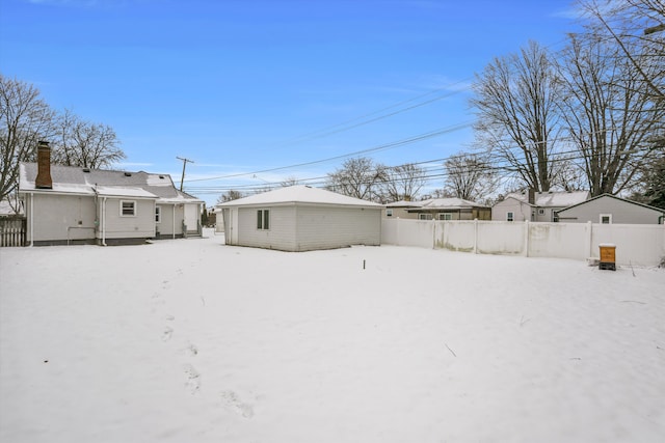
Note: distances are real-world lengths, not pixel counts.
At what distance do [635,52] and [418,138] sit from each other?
16.0 meters

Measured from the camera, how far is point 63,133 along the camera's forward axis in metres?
32.4

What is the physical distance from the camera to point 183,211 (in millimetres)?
25281

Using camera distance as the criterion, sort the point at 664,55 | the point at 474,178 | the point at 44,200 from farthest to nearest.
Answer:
the point at 474,178 > the point at 44,200 > the point at 664,55

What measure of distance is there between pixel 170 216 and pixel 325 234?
12911mm

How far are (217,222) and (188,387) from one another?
3378 cm

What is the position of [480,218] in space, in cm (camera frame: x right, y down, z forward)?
(1493, -31, 3438)

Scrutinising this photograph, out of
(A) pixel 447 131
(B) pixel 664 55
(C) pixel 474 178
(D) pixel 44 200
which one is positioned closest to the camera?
(B) pixel 664 55

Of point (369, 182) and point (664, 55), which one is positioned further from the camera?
point (369, 182)

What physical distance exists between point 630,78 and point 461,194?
39.2m

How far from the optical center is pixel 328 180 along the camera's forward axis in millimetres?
51219

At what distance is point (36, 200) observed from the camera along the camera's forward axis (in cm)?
1745

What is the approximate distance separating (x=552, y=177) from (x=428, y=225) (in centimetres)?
2246

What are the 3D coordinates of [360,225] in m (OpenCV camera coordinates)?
(1.58, 0.24, 19.59)

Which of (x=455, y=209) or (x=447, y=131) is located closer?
(x=447, y=131)

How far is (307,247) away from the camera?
54.9ft

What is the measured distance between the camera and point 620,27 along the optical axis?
7797 mm

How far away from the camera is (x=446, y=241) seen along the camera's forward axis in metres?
17.4

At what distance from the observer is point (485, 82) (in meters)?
32.2

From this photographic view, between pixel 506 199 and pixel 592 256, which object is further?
pixel 506 199

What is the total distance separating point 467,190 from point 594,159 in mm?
19914

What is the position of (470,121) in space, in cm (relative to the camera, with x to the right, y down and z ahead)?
(1295, -938, 3206)

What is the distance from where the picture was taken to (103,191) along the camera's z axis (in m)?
19.1
